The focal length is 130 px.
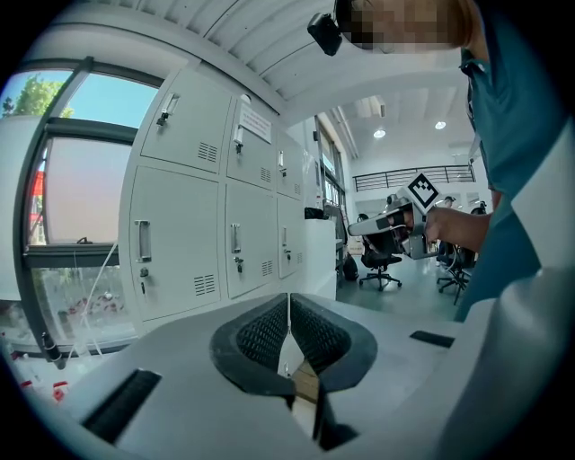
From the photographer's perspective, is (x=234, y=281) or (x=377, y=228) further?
(x=234, y=281)

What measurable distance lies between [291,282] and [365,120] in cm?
627.7

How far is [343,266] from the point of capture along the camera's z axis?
2.360 metres

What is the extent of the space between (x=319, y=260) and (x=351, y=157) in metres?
6.542

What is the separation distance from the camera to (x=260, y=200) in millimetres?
622

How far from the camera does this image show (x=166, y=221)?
0.313m

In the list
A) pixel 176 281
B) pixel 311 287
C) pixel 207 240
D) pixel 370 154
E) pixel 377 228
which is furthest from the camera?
pixel 370 154

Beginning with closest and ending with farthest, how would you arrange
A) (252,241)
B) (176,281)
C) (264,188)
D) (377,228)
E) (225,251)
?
(377,228) → (176,281) → (225,251) → (252,241) → (264,188)

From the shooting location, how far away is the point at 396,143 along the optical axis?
4.156m

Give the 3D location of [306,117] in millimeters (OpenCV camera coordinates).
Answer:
(279, -1549, 1569)

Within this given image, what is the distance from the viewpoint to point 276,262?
69.1 centimetres

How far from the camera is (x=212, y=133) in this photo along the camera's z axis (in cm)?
41.9

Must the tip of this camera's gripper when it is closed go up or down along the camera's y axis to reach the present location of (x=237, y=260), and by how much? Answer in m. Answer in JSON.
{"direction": "down", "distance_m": 0.068}

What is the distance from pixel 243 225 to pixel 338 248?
1.553 meters

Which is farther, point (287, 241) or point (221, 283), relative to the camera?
point (287, 241)

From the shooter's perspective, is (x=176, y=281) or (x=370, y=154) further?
(x=370, y=154)

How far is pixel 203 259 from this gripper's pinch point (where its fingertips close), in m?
0.408

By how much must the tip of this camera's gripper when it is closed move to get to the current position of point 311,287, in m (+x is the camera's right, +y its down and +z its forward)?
(0.173, 0.390, 0.837)

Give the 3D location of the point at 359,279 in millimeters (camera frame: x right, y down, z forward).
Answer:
(1245, 883, 2070)

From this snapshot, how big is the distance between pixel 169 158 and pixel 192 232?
0.243m

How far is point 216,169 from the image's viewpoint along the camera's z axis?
1.460ft

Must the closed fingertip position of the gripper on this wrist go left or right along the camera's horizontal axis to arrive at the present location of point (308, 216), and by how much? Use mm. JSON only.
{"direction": "right", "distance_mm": 153}

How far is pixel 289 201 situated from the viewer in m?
0.816

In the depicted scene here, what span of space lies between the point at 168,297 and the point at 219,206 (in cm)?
34.2

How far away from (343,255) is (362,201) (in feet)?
14.475

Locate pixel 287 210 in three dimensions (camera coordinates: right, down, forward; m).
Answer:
(0.007, -0.104, 0.797)

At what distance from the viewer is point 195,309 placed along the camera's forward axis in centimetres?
35.6
